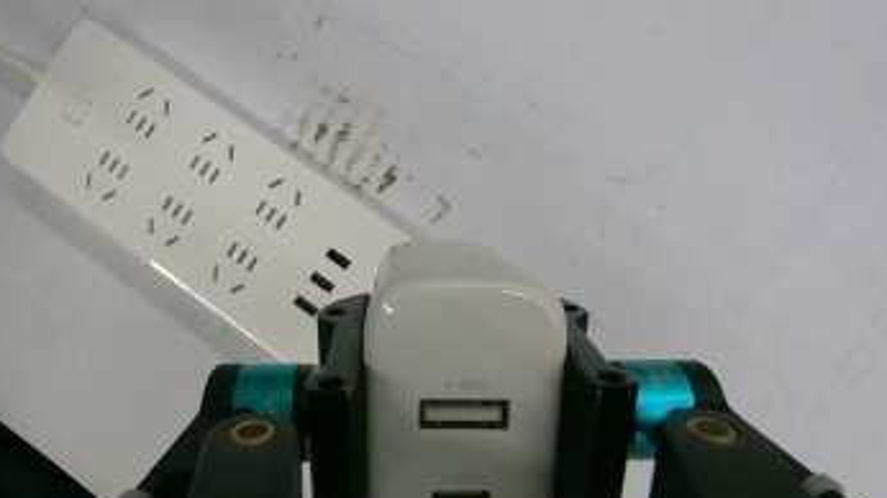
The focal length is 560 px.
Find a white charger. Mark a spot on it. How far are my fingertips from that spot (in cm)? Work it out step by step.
Where the fingertips would meet: at (433, 339), depth: about 11.2 cm
White charger: at (467, 327), depth: about 8.4 cm
Forward = object depth - fingertip depth = 8.4 - 11.2 = -2.8 cm
Right of the fingertips: about 0.3 cm
Down from the fingertips: about -0.4 cm
Total distance = sqrt(forward^2 + right^2 + down^2) = sqrt((-2.8)^2 + 0.3^2 + (-0.4)^2) = 2.8 cm
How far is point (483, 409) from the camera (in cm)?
8.7
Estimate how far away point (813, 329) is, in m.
0.276
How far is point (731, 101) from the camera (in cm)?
28.3
